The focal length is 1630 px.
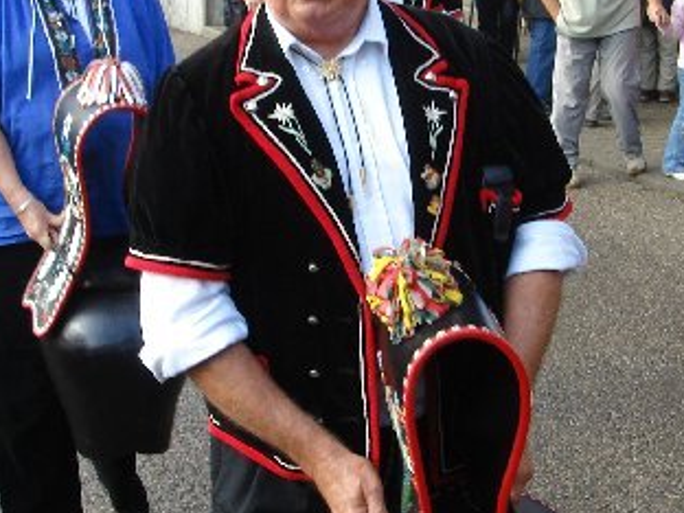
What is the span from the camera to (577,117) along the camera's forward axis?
33.9ft

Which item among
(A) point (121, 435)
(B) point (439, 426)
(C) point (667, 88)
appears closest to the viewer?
(B) point (439, 426)

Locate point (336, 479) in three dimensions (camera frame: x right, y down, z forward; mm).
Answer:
(-8, 328, 2411)

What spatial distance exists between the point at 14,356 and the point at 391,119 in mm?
1918

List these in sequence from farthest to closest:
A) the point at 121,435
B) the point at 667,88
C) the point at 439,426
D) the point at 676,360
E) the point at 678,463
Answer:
1. the point at 667,88
2. the point at 676,360
3. the point at 678,463
4. the point at 121,435
5. the point at 439,426

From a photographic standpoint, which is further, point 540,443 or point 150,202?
point 540,443

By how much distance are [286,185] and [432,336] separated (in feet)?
1.32

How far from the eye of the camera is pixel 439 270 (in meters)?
2.29

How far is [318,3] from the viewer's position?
247 cm

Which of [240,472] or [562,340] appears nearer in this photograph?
[240,472]

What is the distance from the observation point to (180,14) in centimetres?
1990

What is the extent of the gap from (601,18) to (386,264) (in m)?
8.05

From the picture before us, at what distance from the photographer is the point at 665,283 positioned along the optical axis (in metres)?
7.85

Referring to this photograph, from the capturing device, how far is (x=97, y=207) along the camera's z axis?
12.6 ft

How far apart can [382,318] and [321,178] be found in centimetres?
29

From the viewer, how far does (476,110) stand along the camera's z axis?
2.61 metres

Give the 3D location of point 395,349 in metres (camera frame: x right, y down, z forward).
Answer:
(0.07, 0.13, 2.26)

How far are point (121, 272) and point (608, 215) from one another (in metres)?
5.91

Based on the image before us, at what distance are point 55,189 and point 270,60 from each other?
5.60ft

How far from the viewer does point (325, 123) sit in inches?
99.2

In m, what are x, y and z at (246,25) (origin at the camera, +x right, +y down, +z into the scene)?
(-0.15, -0.36, 2.57)

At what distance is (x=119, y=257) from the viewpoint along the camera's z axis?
3.83m

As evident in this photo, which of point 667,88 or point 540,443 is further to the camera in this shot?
point 667,88
